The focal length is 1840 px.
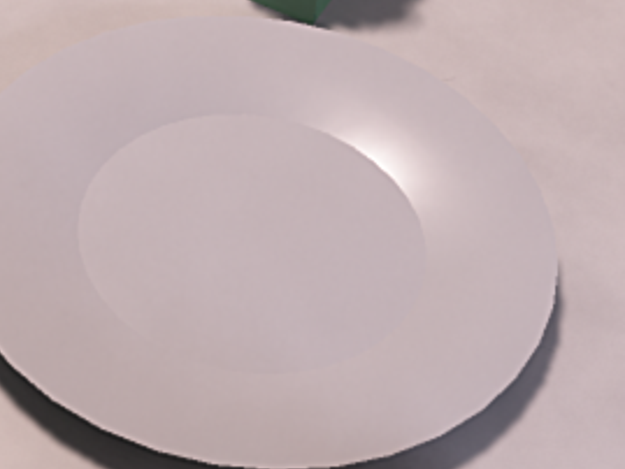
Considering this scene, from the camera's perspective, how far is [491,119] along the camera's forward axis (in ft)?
2.948

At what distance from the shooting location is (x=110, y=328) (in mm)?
768

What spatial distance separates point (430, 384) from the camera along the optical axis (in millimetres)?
764

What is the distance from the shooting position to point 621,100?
92.2 centimetres

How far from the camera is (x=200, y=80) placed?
87.4 centimetres

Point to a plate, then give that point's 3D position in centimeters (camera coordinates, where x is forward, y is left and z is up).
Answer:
(252, 242), at (81.6, 2.7, -0.4)

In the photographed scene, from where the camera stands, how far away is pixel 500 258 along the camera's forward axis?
819 millimetres

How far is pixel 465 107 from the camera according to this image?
0.878m
